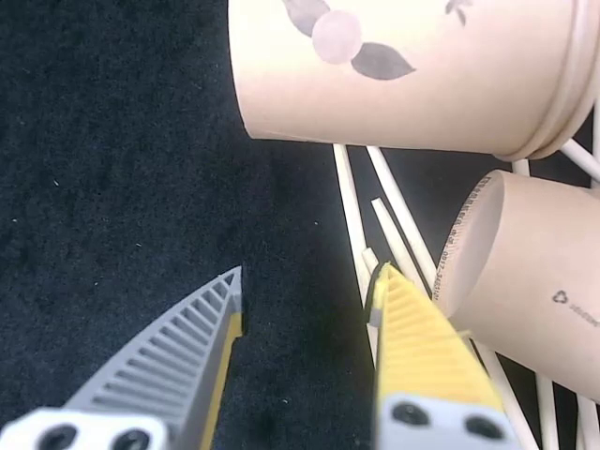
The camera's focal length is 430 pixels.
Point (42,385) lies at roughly 6.4 inches from the camera.
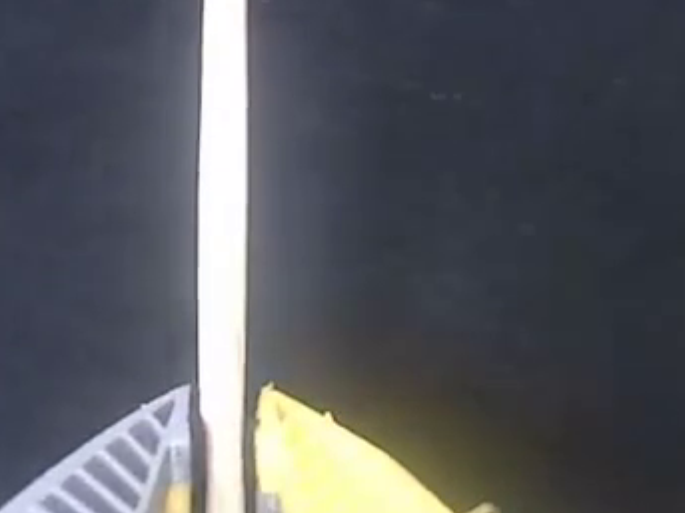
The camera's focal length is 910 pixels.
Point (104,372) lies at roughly 6.3 inches from the camera.
